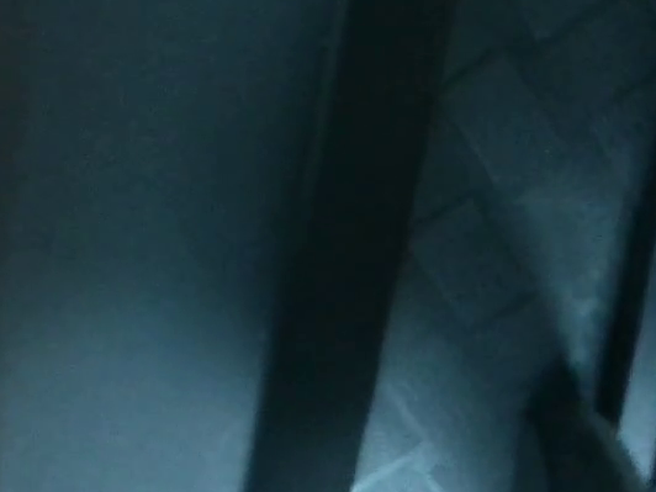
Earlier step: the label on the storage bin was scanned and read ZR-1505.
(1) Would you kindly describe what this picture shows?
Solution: A dim, bluish close-up shows a smooth, plain surface on the left, a dark diagonal band beside it, and what looks like a tiled or paved surface with a dark, blurry shape at the lower right.
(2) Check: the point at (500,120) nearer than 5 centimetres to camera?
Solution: no
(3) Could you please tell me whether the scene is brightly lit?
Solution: No, it is quite dark.
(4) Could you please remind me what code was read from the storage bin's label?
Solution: ZR-1505
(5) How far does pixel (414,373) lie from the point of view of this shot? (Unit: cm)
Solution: around 11.1 centimetres
